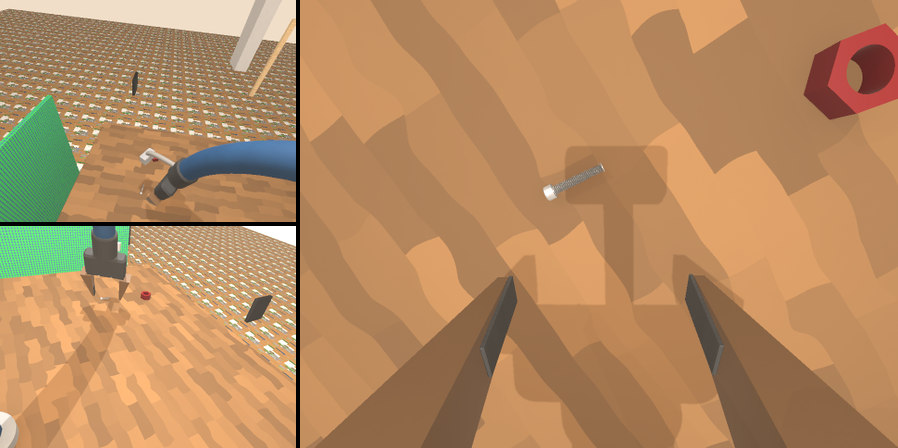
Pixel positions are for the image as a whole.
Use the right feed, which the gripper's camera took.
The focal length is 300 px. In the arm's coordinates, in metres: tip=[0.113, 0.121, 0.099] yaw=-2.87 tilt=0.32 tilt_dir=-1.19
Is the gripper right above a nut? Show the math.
Nut: pixel (872, 66)
Where the gripper would land: (603, 261)
Error right in the picture ≈ 0.127 m
Error up in the picture ≈ 0.098 m
Picture right, in the arm's axes = (cos(yaw), sin(yaw)) = (cos(-2.87), sin(-2.87)) = (-0.963, -0.268)
Picture up, in the arm's axes = (-sin(yaw), cos(yaw)) = (0.268, -0.963)
Move = error right * picture right + error up * picture up = 0.127 * (-0.963, -0.268) + 0.098 * (0.268, -0.963) = (-0.096, -0.128) m
Target = tip + move = (0.113, 0.121) + (-0.096, -0.128) = (0.017, -0.007) m
Length of the move = sqrt((-0.096)^2 + (-0.128)^2) = 0.160 m
Lined up (within 0.02 m)? 0.160 >= 0.02, so no
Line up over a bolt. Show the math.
Bolt: pixel (570, 182)
Where the gripper would land: (603, 261)
Error right in the picture ≈ -0.016 m
Error up in the picture ≈ 0.044 m
Picture right, in the arm's axes = (cos(yaw), sin(yaw)) = (cos(-2.87), sin(-2.87)) = (-0.963, -0.268)
Picture up, in the arm's axes = (-sin(yaw), cos(yaw)) = (0.268, -0.963)
Move = error right * picture right + error up * picture up = -0.016 * (-0.963, -0.268) + 0.044 * (0.268, -0.963) = (0.027, -0.038) m
Target = tip + move = (0.113, 0.121) + (0.027, -0.038) = (0.140, 0.083) m
Length of the move = sqrt(0.027^2 + (-0.038)^2) = 0.047 m
Lined up before moving (within 0.02 m)? 0.047 >= 0.02, so no
